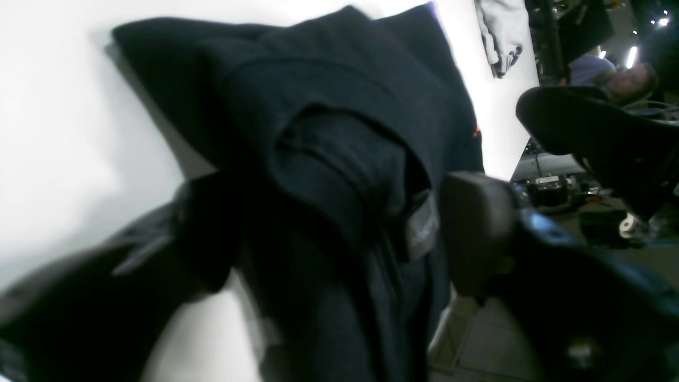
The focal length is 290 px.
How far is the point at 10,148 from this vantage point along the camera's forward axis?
0.07 metres
